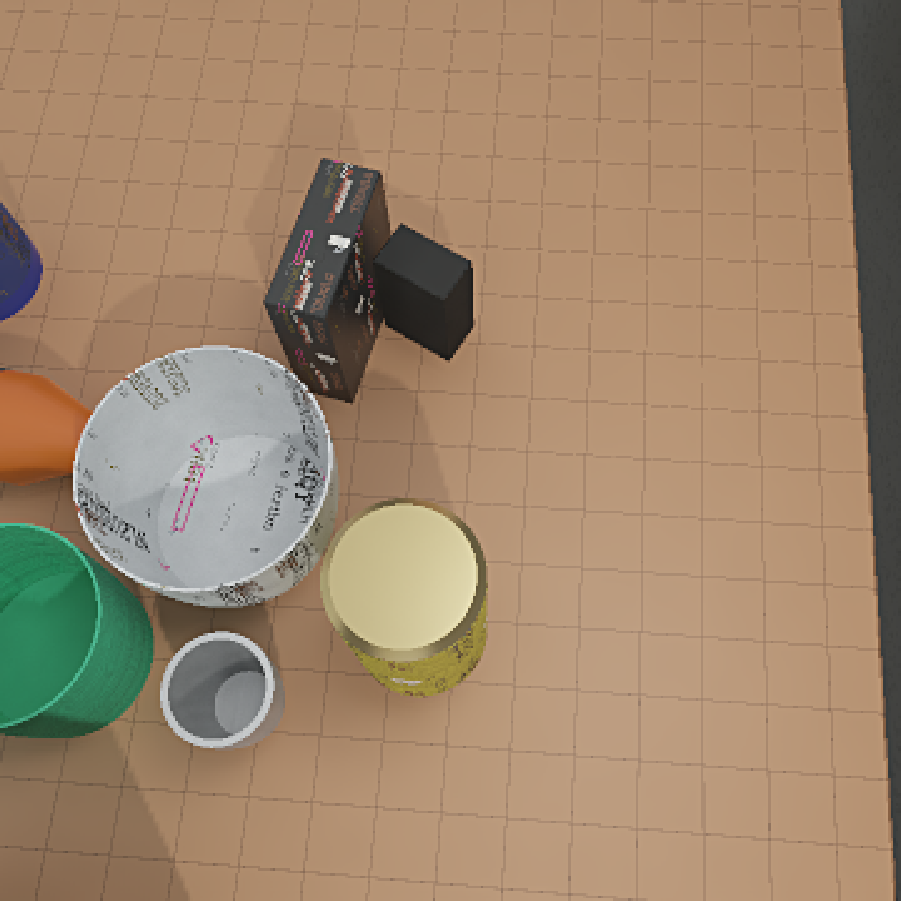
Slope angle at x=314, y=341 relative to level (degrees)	90°
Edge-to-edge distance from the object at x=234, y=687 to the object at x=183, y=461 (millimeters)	14 millimetres
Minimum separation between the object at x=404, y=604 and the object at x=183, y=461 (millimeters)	19 millimetres
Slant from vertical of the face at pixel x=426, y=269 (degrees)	89°
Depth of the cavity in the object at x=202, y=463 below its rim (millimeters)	83 millimetres
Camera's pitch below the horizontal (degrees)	70°
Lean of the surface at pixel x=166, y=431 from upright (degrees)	10°
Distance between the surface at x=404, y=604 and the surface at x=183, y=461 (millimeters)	197 millimetres
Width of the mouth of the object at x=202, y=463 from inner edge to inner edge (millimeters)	112 millimetres
